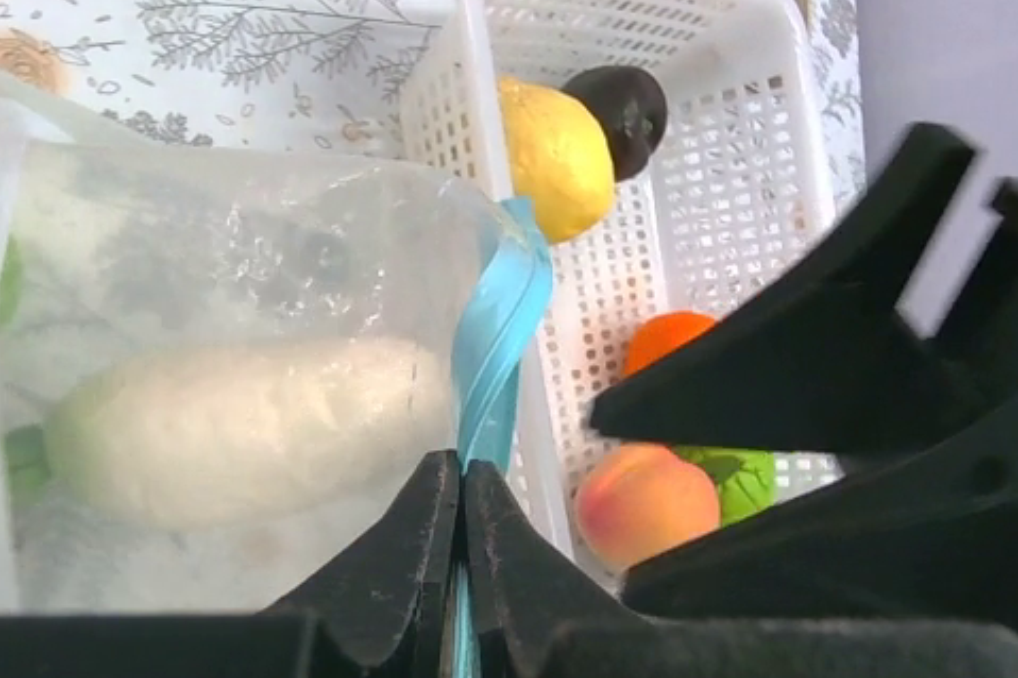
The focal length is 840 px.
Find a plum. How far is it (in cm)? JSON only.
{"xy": [621, 111], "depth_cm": 43.4}
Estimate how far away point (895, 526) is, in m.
0.17
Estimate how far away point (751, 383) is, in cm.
23.9
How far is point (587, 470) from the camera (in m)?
0.49
